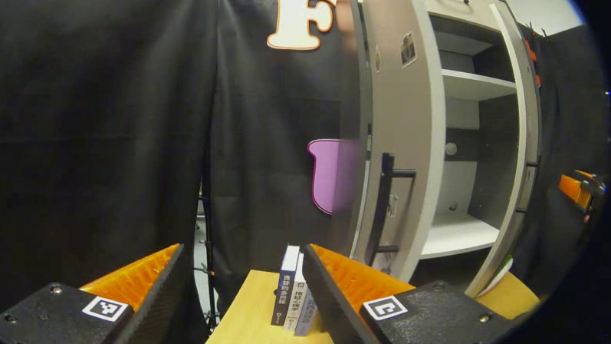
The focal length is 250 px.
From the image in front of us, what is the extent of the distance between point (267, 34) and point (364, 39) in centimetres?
43.5

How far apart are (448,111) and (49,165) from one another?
96.2 centimetres

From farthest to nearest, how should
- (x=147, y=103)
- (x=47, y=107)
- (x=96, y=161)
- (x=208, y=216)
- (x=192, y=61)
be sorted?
(x=208, y=216) > (x=192, y=61) > (x=147, y=103) > (x=96, y=161) > (x=47, y=107)

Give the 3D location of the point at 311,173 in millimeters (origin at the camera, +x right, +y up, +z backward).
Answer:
(21, -5, -815)

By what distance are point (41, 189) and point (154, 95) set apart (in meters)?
0.314

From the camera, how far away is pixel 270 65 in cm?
71.5

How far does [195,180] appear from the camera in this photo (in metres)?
0.627

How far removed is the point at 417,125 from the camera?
22.9 cm

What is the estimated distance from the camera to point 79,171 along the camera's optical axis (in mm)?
249

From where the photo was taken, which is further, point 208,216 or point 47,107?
point 208,216

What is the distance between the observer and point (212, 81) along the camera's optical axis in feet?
2.201

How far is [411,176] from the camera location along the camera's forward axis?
228mm

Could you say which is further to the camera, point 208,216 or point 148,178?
point 208,216

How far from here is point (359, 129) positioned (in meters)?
0.444

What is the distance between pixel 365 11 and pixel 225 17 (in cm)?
56.6

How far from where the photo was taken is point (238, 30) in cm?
68.6

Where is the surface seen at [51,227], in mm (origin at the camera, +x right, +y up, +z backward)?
(-339, -111, -195)
